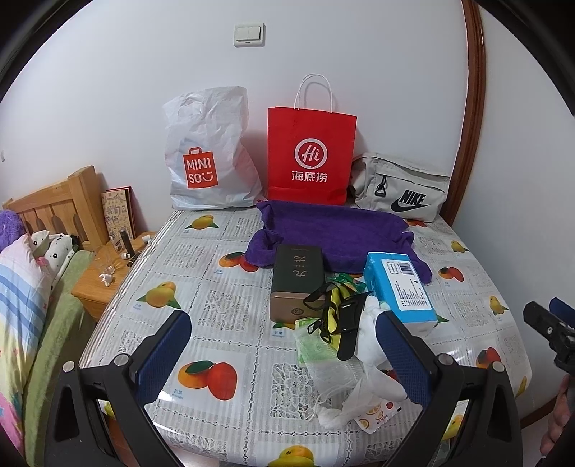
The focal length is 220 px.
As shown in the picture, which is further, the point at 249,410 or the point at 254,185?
the point at 254,185

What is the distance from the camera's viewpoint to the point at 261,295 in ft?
1.211

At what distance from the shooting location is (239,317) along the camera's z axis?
33.1 centimetres

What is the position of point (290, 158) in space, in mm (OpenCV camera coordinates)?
(16, -240, 549)

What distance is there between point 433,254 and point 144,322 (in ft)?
2.171

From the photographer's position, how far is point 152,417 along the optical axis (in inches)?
7.21

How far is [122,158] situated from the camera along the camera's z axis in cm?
62.1

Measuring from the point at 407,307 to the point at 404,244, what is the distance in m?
0.222

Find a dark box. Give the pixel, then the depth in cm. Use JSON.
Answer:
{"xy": [297, 283], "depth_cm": 31.3}

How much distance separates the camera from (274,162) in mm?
561

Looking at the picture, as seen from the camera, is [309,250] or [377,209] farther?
[377,209]

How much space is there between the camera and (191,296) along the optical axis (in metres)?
0.353

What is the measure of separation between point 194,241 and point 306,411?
407 millimetres

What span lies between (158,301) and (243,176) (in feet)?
1.184

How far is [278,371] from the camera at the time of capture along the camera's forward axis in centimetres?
26.3

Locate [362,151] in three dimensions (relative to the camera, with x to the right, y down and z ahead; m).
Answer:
(0.257, -0.322, 0.642)

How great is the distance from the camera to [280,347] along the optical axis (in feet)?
0.963

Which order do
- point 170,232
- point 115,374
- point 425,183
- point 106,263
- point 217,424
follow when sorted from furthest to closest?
point 106,263 > point 425,183 > point 170,232 > point 217,424 > point 115,374

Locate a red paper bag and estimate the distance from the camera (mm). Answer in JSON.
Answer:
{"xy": [310, 154], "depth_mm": 537}

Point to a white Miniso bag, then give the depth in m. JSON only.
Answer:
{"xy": [208, 151], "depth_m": 0.454}
